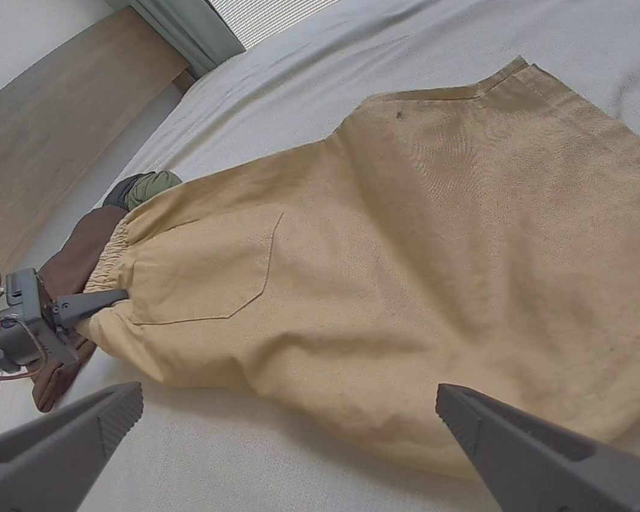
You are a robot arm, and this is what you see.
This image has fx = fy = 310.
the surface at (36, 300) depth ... 19.6 cm.
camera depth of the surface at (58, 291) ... 38.1 cm.
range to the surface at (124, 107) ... 94.2 cm.
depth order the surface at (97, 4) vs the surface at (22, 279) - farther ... The surface at (97, 4).
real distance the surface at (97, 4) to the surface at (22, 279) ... 145.5 cm.
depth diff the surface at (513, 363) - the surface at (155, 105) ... -95.1 cm.
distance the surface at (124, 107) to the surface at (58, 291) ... 88.1 cm.
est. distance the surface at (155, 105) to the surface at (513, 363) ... 137.8 cm.
